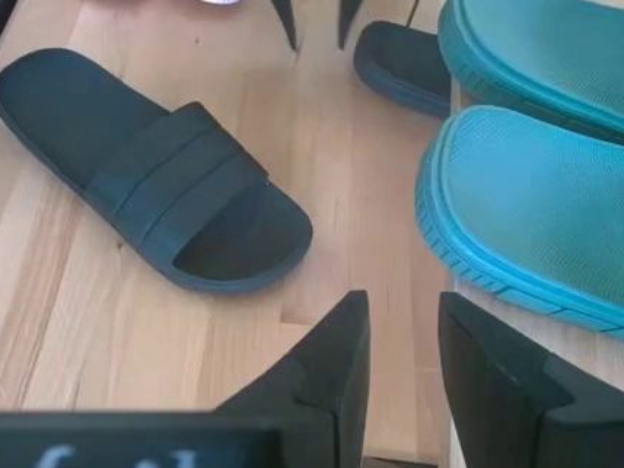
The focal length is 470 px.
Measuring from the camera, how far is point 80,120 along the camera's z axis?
0.351m

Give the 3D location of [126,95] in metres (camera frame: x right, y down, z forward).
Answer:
(-0.135, -0.102, 0.366)

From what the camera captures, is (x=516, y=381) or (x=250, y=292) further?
(x=250, y=292)

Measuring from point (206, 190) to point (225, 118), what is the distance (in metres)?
0.106

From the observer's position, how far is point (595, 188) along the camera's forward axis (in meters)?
0.185

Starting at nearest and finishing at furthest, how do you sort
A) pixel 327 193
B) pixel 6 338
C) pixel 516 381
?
pixel 516 381 → pixel 6 338 → pixel 327 193

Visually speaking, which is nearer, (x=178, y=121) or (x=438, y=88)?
(x=178, y=121)

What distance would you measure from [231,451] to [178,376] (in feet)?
0.960

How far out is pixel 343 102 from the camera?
42.2 cm

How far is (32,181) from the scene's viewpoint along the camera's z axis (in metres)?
0.355

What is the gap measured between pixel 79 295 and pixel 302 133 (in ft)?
0.671

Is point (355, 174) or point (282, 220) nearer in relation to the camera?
point (282, 220)

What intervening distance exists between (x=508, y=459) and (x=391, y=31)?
0.443 meters

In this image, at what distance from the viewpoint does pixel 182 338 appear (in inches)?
12.48

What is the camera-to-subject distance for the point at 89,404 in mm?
294

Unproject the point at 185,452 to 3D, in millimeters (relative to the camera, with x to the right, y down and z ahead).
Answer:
(-9, 15, 34)

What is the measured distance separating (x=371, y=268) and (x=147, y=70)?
0.815 feet

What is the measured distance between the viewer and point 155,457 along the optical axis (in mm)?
35

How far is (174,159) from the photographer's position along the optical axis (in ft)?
1.014

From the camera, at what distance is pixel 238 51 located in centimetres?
43.2

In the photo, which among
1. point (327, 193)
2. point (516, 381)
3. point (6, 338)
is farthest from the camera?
point (327, 193)

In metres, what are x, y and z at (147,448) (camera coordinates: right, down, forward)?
(-0.011, 0.015, 0.034)

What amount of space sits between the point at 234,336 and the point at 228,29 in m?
0.282
